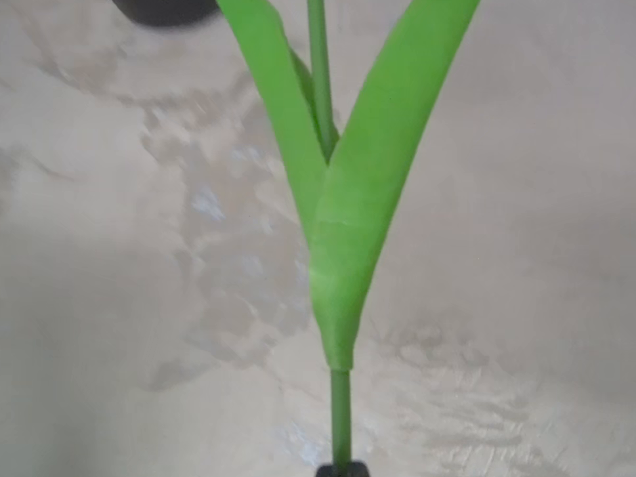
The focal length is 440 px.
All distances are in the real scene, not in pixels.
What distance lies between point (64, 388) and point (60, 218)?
0.318 feet

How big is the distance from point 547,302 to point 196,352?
0.573 ft

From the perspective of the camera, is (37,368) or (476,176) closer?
(476,176)

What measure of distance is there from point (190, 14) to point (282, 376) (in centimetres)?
22.1

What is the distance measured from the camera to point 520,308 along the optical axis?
201mm

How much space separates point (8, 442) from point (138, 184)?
0.488ft

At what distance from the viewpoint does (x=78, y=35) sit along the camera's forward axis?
32.9 centimetres

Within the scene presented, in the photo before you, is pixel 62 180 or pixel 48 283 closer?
pixel 48 283

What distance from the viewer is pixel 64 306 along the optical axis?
0.264 meters

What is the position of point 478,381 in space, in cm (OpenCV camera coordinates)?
(7.3, 6.1, 19.6)

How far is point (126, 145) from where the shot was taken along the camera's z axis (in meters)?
0.288

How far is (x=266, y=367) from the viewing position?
22.3 cm

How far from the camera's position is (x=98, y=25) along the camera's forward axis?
1.073 feet

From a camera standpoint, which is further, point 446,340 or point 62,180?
point 62,180

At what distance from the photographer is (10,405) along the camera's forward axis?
25.3 centimetres

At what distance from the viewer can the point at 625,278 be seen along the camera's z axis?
19.3cm

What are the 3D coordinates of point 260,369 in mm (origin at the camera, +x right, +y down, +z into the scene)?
(-28, 62, 223)
